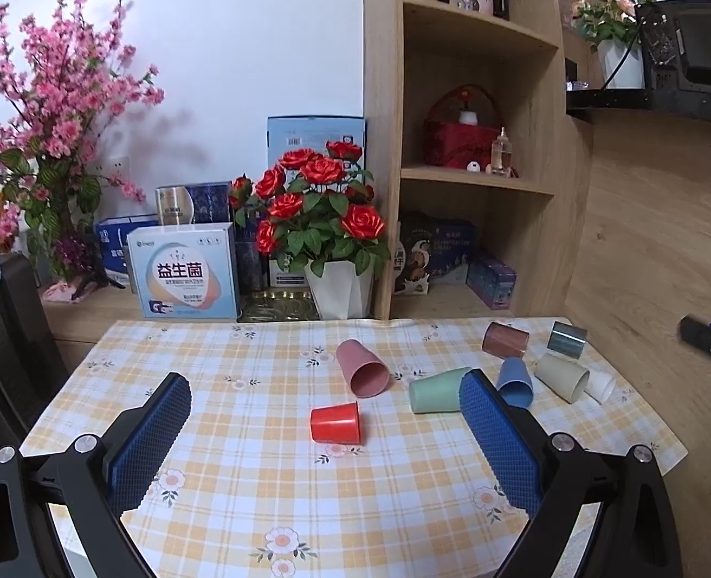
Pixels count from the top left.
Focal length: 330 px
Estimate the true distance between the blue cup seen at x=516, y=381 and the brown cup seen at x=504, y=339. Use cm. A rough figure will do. Approx. 13 cm
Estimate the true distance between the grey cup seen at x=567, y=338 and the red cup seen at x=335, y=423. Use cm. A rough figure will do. Approx. 57 cm
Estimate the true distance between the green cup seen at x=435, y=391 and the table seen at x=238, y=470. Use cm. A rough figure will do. Approx. 31 cm
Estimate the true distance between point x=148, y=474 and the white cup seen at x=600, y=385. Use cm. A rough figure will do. Approx. 76 cm
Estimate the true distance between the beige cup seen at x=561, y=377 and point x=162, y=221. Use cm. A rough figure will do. Approx. 101 cm
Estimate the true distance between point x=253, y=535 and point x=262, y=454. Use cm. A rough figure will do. Approx. 13 cm
